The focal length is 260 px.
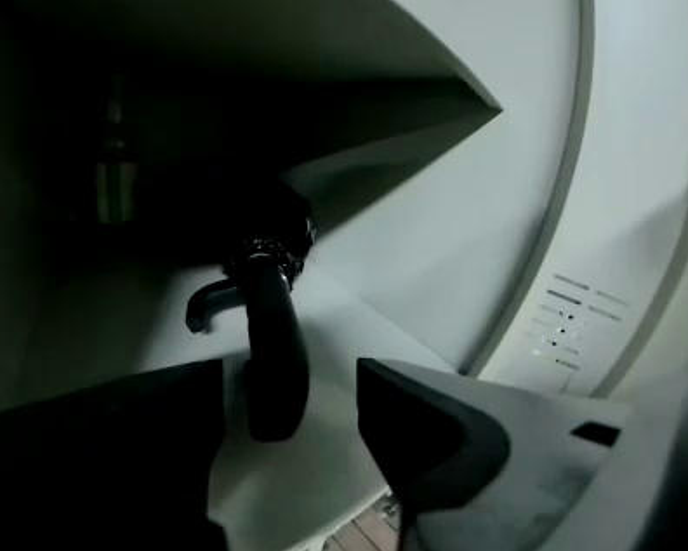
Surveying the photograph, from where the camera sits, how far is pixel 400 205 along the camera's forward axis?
233 mm

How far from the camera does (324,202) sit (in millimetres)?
295

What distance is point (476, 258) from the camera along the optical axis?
0.648ft

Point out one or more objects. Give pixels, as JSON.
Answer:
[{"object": "black folded umbrella", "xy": [270, 357]}]

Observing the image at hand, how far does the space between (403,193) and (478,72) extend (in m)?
0.12

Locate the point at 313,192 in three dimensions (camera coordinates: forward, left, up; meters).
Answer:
(0.304, 0.035, 0.100)

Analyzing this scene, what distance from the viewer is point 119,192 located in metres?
0.23

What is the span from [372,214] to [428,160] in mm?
74

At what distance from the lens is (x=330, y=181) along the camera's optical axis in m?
0.28

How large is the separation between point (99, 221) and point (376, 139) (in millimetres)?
336

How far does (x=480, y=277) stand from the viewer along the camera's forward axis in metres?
0.20

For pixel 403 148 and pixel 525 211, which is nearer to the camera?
pixel 525 211

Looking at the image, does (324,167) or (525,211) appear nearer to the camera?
(525,211)

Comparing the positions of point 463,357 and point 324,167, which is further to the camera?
point 324,167

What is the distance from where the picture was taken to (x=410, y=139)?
0.690ft

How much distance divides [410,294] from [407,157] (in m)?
0.12

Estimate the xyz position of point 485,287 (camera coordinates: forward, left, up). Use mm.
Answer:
(197, -108, -11)

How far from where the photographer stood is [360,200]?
0.26m
